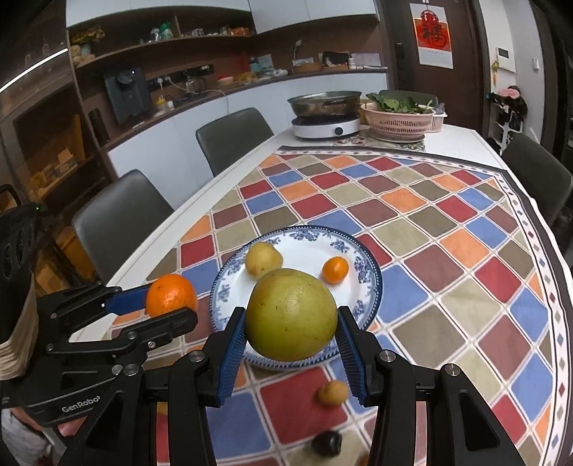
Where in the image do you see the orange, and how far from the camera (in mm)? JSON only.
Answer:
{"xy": [171, 293], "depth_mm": 139}

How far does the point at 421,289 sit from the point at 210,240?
1.149 feet

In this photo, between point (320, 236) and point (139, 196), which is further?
point (139, 196)

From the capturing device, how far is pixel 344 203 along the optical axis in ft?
1.347

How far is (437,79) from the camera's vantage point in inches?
55.41

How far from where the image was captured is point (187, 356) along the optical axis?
0.234 ft

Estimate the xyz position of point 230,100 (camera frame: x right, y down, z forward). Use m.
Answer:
(-0.356, -0.840, 1.255)

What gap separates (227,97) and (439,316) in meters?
1.490

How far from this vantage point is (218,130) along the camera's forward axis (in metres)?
0.841

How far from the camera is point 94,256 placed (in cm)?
61.2

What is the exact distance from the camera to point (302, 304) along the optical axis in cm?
9.9

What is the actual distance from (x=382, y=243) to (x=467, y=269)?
13.4 centimetres

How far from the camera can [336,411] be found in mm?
160

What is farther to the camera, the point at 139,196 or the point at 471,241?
the point at 139,196

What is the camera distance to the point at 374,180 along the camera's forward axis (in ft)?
1.494

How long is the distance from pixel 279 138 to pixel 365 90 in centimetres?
117.4

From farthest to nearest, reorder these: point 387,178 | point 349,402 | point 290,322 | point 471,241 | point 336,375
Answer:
1. point 387,178
2. point 471,241
3. point 336,375
4. point 349,402
5. point 290,322

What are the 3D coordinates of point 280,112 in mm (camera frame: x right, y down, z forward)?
(-57, -1003, 1740)

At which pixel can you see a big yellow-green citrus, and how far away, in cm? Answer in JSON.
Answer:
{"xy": [292, 315], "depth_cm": 9.7}
